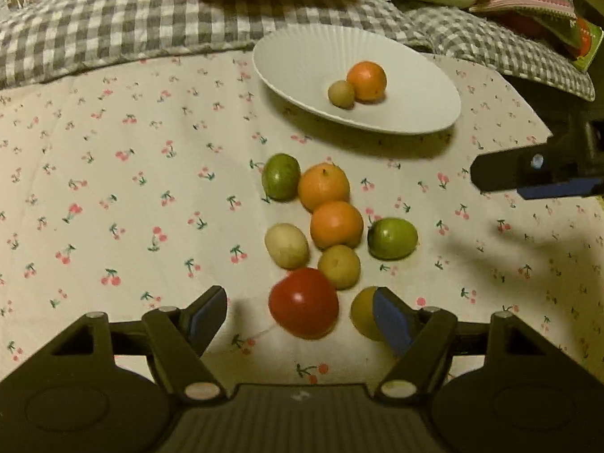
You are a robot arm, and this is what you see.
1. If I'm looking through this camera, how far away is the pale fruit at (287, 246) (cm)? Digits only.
19.4
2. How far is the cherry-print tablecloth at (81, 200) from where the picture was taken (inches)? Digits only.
8.4
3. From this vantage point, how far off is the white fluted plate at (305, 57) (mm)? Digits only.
338
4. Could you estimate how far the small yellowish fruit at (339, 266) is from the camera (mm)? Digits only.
190
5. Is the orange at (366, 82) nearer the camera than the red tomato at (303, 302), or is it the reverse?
red tomato
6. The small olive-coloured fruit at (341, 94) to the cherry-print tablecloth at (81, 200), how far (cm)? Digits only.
24.3
